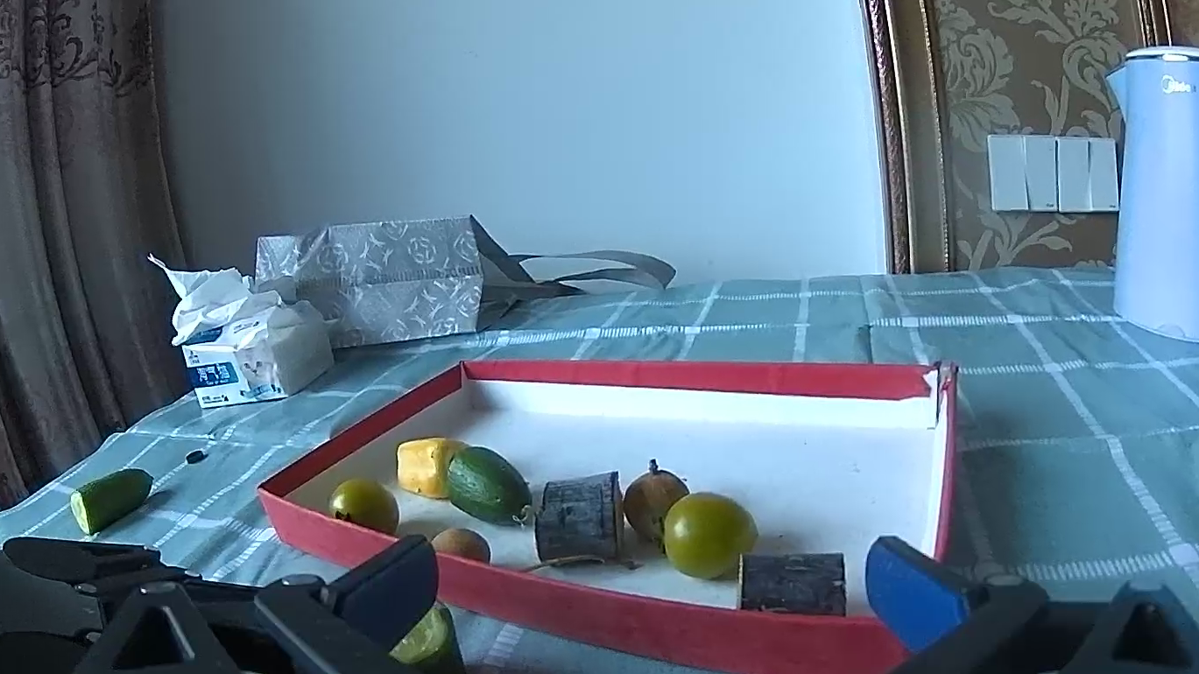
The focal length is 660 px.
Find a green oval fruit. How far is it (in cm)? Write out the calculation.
Location: (710, 530)
Edges: (674, 566), (737, 502)
Span in pixels = √((737 − 674)² + (566 − 502)²) = 90 px
Real span ≈ 3.4 cm
Depth = focal length × real span / span in pixels = 660 × 3.4 / 90 = 24.9 cm
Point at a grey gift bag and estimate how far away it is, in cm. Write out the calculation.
Location: (390, 281)
Edges: (458, 217), (471, 331)
Span in pixels = √((471 − 458)² + (331 − 217)²) = 115 px
Real span ≈ 11.1 cm
Depth = focal length × real span / span in pixels = 660 × 11.1 / 115 = 63.7 cm
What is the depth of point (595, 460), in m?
0.348
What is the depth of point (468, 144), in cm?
86.3
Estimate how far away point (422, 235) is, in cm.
60.9
